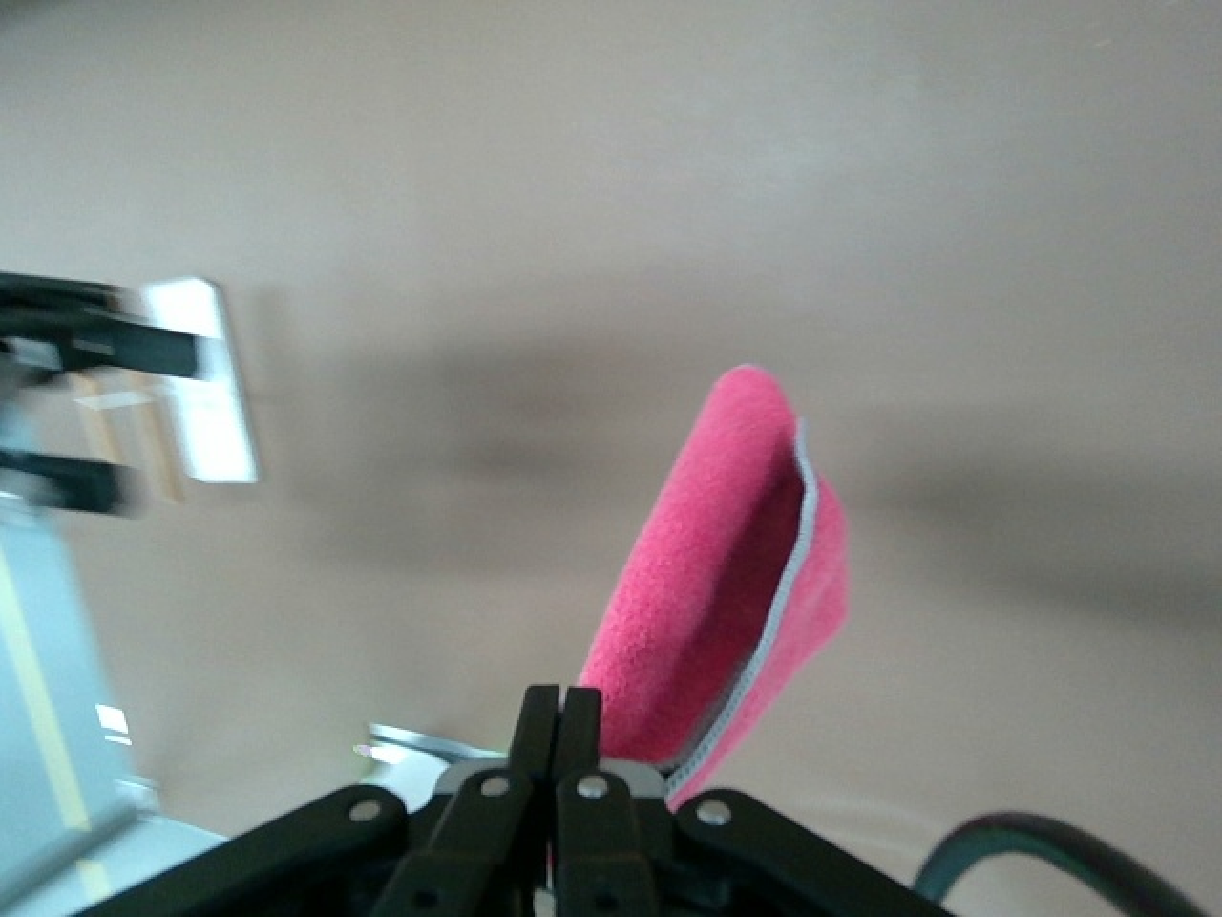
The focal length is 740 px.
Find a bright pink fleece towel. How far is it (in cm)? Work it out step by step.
Location: (732, 587)
Opposite edges: (636, 546), (826, 641)
Apparent size = √((826 - 636)² + (641 - 546)²) = 212 px
Real size ≈ 5.4 cm
Depth = focal length × real size / apparent size = 740 × 5.4 / 212 = 18.8 cm
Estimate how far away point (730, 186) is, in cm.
58.8
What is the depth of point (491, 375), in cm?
72.6
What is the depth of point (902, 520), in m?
0.59
